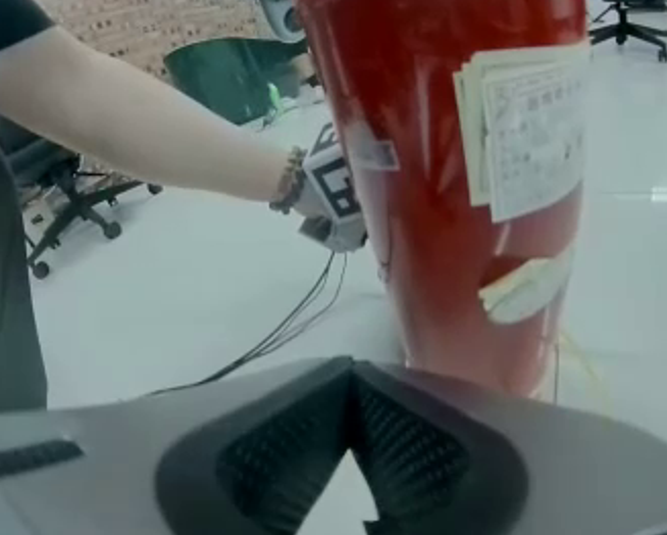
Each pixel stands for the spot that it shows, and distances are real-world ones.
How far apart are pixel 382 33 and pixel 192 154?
241mm

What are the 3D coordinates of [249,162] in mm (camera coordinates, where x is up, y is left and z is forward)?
(101, 84, 286)

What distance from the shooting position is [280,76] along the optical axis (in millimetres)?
2207

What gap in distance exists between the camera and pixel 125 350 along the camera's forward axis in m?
0.567

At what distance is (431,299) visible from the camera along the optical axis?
0.523ft

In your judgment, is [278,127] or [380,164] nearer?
[380,164]

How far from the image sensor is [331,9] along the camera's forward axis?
0.081 m

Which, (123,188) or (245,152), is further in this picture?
(123,188)

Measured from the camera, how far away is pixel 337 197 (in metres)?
0.261

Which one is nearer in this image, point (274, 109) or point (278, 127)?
point (278, 127)

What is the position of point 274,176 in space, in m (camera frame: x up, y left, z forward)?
(0.089, 0.060, 0.297)

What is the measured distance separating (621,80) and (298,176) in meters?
1.360

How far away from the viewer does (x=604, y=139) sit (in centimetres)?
53.9

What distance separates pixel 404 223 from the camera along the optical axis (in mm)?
133

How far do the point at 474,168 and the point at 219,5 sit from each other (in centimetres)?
331.5

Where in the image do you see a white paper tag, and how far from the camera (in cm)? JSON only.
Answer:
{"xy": [531, 131], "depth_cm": 8.5}

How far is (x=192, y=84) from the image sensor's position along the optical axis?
6.277 feet

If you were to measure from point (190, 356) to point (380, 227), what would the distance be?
0.474m
